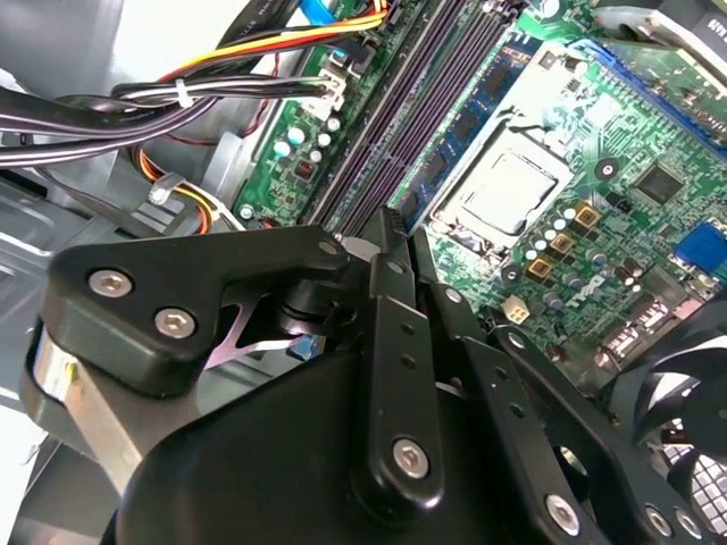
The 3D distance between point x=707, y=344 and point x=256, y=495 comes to 9 inches.
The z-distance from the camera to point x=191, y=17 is 8 inches.
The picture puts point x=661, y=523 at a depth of 3 inches.
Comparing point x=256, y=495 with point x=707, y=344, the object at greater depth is point x=707, y=344.
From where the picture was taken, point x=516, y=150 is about 9 inches away.
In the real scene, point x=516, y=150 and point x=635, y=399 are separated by 5 inches, point to point.
